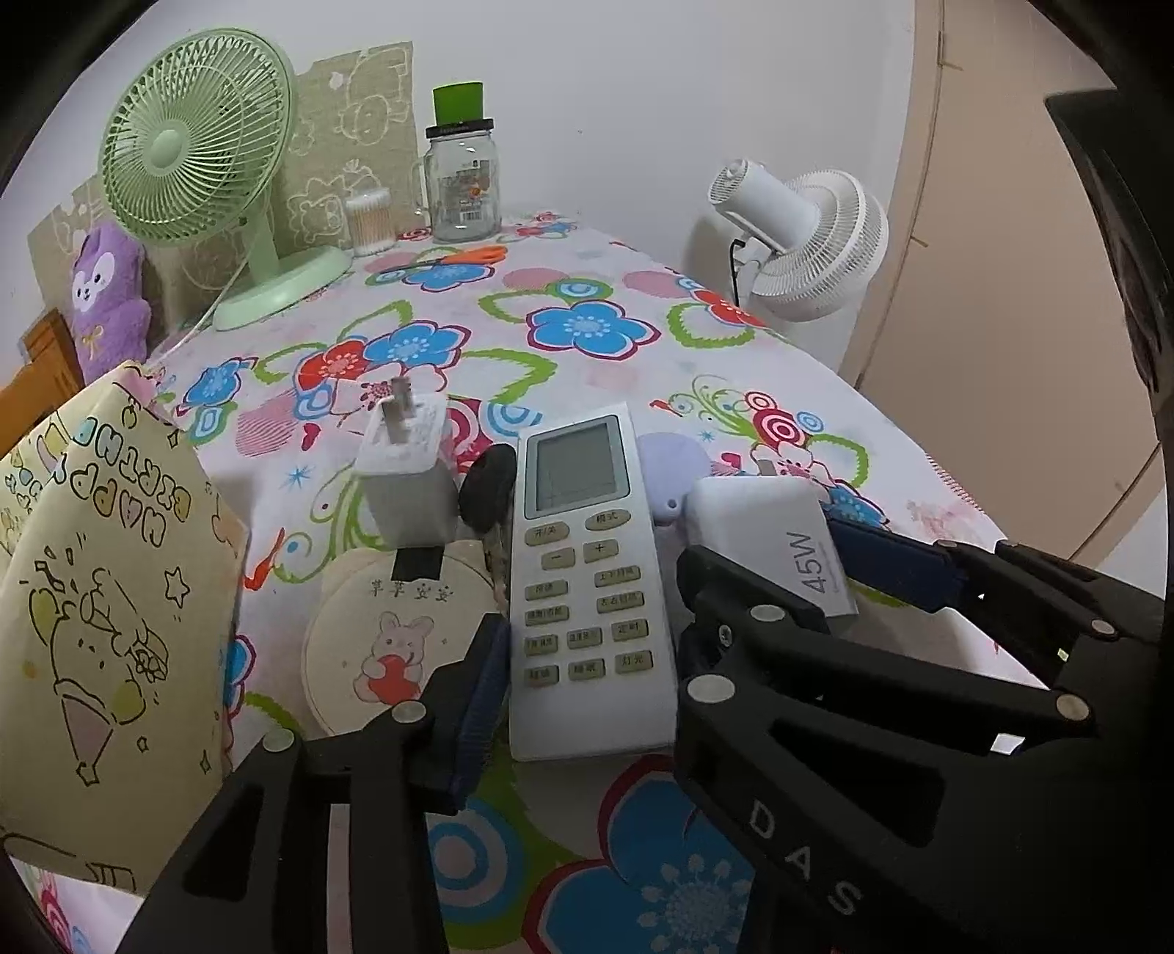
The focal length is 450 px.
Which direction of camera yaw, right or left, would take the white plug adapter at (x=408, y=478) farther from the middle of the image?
right
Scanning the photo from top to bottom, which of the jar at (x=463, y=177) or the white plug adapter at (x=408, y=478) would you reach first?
the jar
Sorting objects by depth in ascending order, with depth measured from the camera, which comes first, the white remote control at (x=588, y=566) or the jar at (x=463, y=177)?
the white remote control
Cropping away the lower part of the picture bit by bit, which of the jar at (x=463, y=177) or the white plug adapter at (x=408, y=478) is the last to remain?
the jar
